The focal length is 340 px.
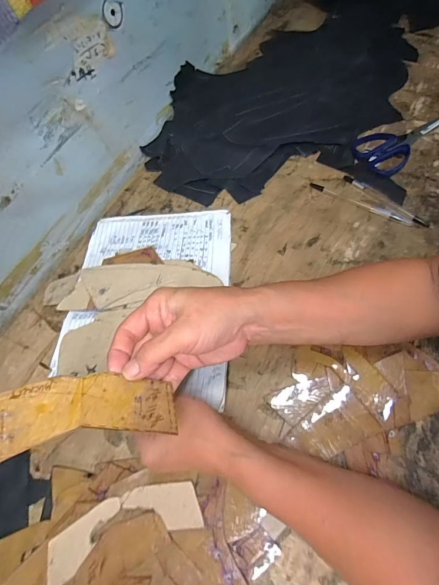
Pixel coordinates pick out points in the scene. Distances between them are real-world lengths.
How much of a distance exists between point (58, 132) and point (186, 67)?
0.276m

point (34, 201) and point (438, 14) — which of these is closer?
point (34, 201)

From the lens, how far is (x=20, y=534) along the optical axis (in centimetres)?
37.5

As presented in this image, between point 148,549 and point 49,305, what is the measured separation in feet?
0.955

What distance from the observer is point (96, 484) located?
1.232 ft

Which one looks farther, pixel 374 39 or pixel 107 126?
pixel 374 39

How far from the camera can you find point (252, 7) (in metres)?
0.646

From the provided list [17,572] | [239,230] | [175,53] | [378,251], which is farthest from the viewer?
[175,53]

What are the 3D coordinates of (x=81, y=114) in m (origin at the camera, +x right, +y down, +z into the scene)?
(-0.178, -0.237, 0.437)

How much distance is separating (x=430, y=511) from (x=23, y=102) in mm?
562

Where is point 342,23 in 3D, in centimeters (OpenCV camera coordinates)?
(24.6, -54.1, 59.5)

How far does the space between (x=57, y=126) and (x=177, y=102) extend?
0.228 m

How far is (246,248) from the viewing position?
46.2 centimetres

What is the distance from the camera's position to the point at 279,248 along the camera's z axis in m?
0.454

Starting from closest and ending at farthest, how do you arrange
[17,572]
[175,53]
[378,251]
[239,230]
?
[17,572] < [378,251] < [239,230] < [175,53]

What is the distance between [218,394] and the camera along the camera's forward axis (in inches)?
14.51

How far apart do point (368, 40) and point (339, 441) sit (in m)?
0.693

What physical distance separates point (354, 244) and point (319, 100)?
257 mm

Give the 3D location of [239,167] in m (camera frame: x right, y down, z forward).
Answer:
(0.033, -0.196, 0.502)

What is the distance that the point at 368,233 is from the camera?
0.442 metres

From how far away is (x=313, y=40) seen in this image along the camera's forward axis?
58.2 centimetres

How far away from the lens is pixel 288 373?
0.395m

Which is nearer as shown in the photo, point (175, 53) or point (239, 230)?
point (239, 230)
